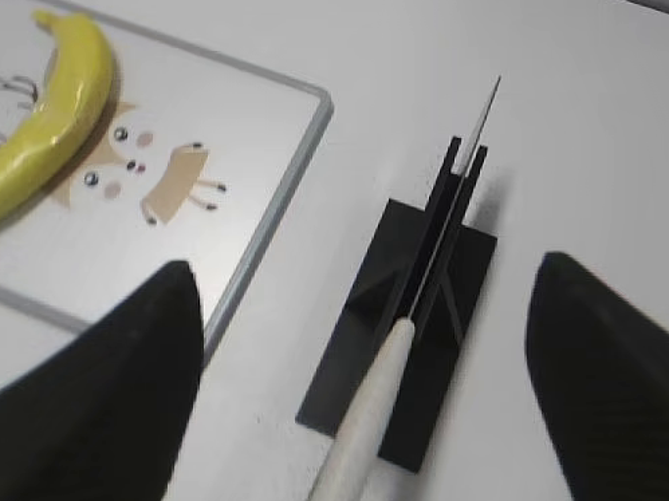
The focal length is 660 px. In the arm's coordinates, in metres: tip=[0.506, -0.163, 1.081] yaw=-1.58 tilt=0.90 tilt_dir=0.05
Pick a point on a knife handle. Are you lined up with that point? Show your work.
Knife handle: at (372, 414)
Where the gripper would land, going straight down: (403, 448)
Offset right in the image ≈ -0.009 m
Offset up in the image ≈ 0.002 m
Image right, in the arm's axes = (cos(yaw), sin(yaw)) = (cos(-1.58), sin(-1.58)) = (-0.009, -1.000)
Image up, in the arm's axes = (-sin(yaw), cos(yaw)) = (1.000, -0.009)
Move = offset right · image right + offset up · image up = -0.009 · (-0.009, -1.000) + 0.002 · (1.000, -0.009) = (0.002, 0.009) m
New position = tip + move = (0.506, -0.163) + (0.002, 0.009) = (0.508, -0.154) m
Length of the move = √(0.002² + 0.009²) = 0.009 m
Lined up (within 0.02 m)? 0.009 < 0.02, so yes
